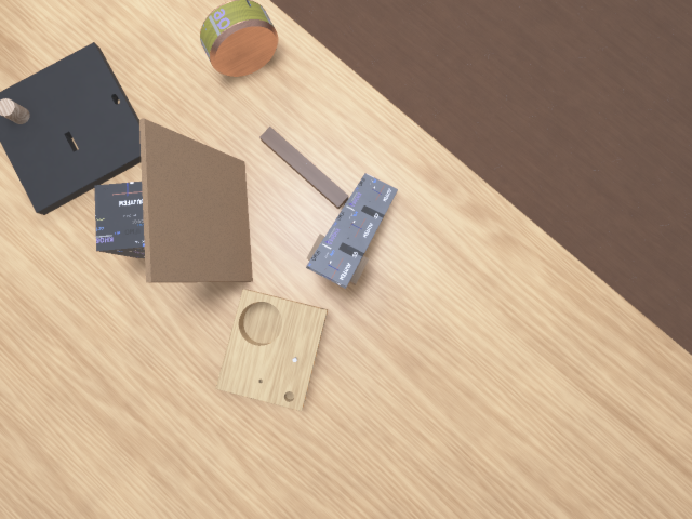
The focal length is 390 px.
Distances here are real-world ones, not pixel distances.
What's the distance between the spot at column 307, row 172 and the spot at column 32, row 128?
342 millimeters
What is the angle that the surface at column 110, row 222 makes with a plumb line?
90 degrees
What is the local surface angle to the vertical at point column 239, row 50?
0 degrees
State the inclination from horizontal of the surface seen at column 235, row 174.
66 degrees
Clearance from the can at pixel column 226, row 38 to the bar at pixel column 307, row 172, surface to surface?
77 millimeters
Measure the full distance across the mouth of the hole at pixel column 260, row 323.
50 millimeters
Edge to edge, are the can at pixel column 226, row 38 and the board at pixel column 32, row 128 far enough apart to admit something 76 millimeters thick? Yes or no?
yes
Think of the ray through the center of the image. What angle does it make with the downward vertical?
5 degrees
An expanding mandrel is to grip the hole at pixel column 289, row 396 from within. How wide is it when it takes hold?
11 millimeters
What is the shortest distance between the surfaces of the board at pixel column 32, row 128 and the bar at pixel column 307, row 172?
131 millimeters
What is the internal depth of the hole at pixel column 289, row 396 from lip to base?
12 millimeters
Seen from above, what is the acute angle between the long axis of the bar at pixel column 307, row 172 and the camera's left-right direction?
42 degrees
